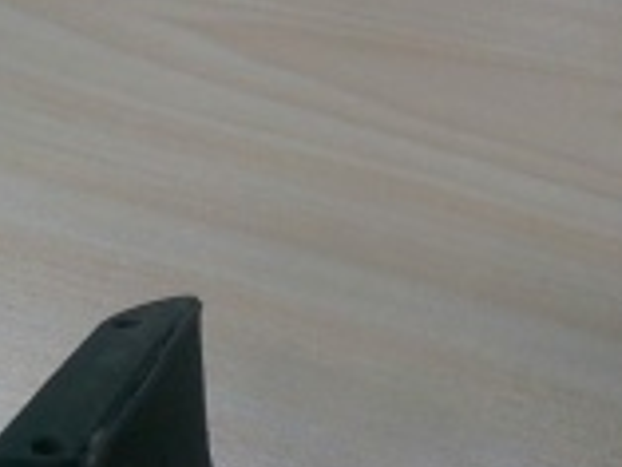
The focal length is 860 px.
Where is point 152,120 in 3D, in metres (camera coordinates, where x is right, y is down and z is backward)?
(-0.030, -0.021, -0.169)

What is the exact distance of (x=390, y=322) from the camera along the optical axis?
0.135 metres

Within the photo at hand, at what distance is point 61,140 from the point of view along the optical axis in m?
0.167

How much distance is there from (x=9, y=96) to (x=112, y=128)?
0.024 m

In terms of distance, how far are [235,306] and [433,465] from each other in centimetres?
4.1

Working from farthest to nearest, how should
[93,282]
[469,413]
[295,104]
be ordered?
1. [295,104]
2. [93,282]
3. [469,413]

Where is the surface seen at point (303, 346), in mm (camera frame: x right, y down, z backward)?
(-1, 18, -133)

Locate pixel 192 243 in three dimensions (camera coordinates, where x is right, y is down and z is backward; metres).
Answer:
(-0.020, 0.002, -0.148)

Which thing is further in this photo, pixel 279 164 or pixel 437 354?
pixel 279 164

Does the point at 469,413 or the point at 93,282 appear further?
the point at 93,282

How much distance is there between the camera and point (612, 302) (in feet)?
0.443

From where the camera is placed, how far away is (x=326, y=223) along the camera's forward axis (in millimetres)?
150

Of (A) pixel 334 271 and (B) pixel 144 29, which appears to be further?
(B) pixel 144 29

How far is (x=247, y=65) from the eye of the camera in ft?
0.589

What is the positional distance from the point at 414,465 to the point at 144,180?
0.073 meters

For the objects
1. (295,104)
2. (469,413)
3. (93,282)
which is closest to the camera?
(469,413)

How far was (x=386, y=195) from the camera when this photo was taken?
153mm

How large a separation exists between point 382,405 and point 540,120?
7.0 cm

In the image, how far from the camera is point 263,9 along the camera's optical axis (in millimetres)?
192

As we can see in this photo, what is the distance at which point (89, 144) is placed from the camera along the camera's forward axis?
0.166 metres

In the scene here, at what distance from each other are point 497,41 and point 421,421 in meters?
0.092

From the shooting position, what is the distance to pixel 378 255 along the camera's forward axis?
0.144 metres
